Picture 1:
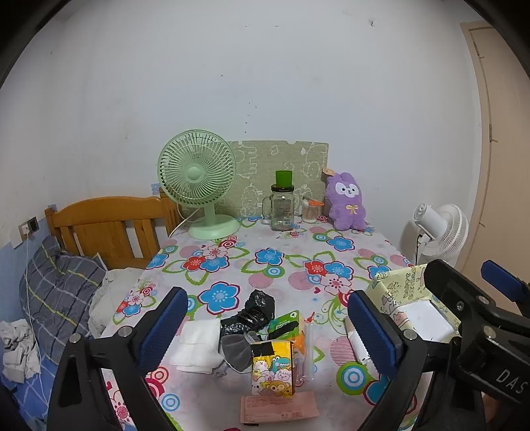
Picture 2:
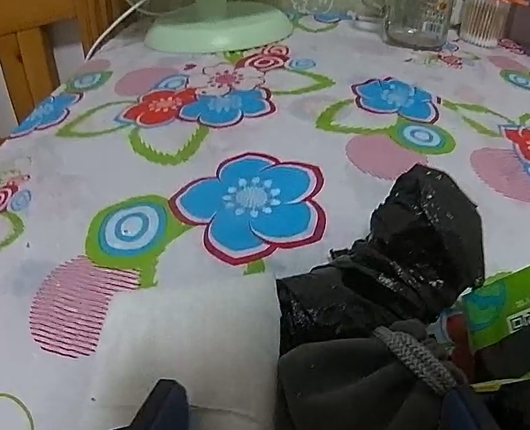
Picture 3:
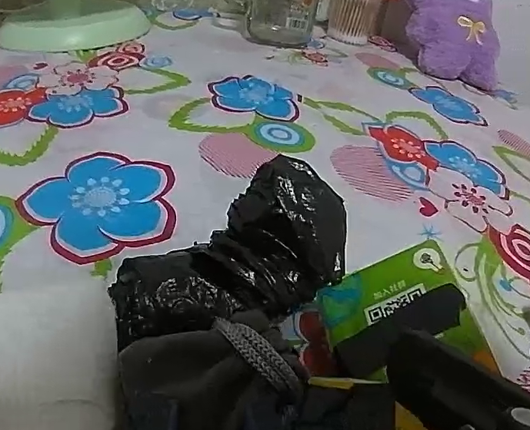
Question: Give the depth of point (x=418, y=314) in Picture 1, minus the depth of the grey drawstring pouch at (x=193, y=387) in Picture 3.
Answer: 16.3 centimeters

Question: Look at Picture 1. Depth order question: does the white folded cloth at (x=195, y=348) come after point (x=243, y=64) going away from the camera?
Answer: Nope

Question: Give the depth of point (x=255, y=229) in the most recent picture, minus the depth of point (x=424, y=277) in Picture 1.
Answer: 9.0 centimeters

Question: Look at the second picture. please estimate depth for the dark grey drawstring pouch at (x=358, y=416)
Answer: 11.2 centimeters

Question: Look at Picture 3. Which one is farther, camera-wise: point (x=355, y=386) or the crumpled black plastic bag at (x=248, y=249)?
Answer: The crumpled black plastic bag at (x=248, y=249)

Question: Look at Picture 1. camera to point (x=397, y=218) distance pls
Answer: 81.3 centimeters

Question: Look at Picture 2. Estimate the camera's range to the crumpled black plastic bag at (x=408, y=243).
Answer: 16.5 centimeters

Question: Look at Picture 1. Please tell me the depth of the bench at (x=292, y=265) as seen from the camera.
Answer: 47.6 centimeters

